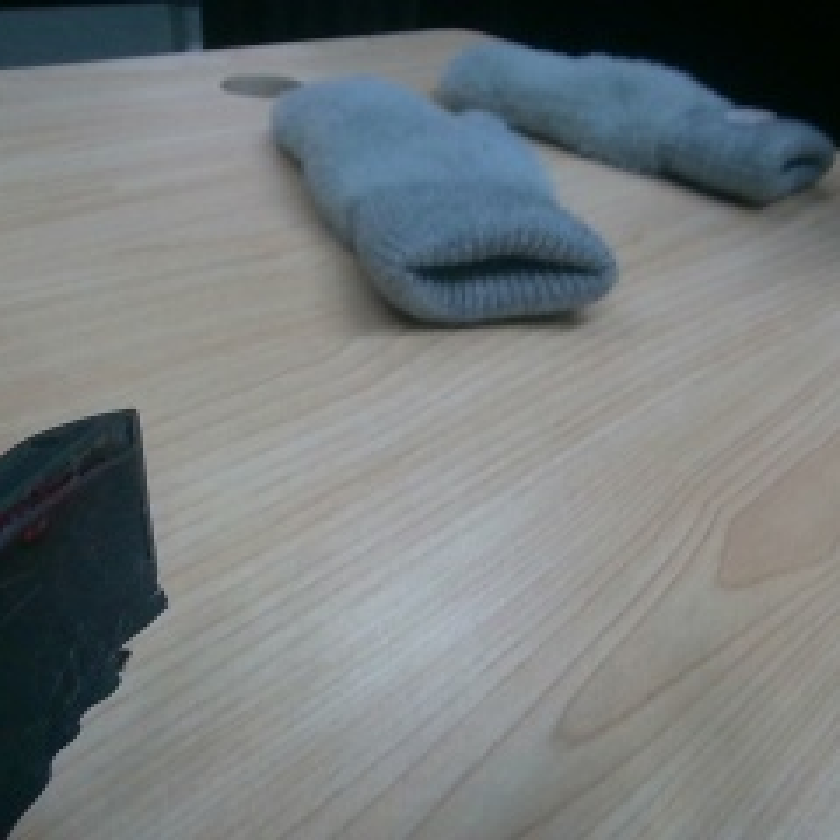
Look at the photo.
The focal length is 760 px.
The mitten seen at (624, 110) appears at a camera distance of 39.4cm.
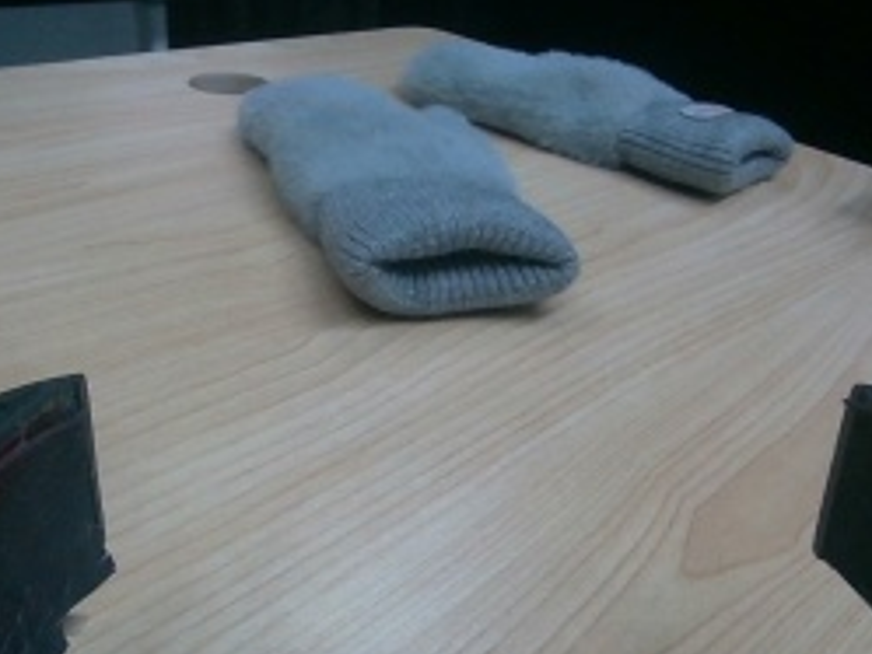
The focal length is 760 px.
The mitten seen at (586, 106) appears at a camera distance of 40.1cm.
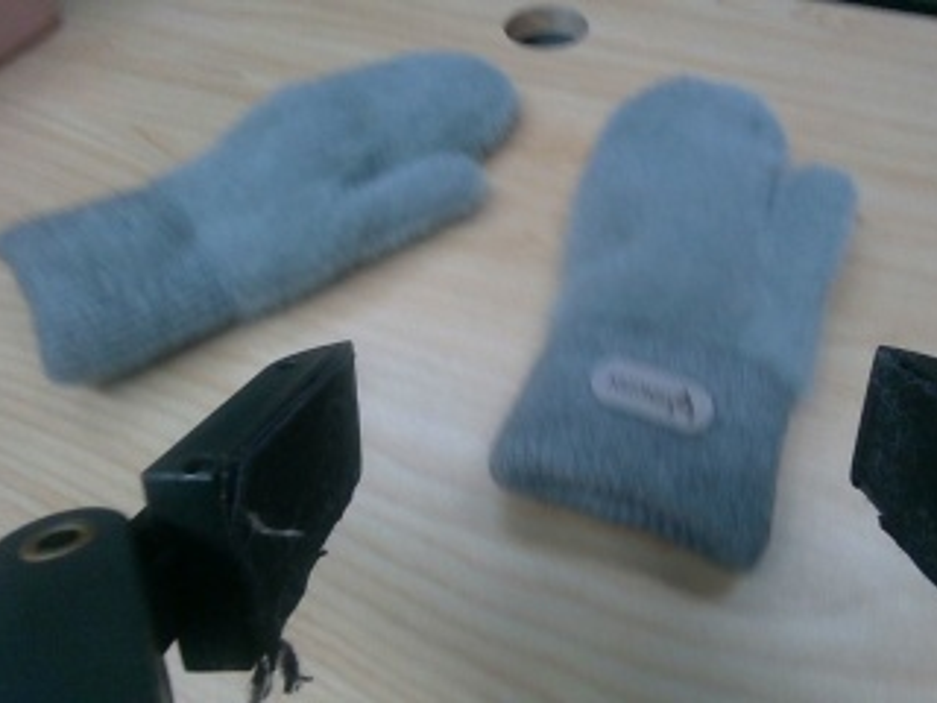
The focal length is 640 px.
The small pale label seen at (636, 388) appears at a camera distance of 19.0cm.
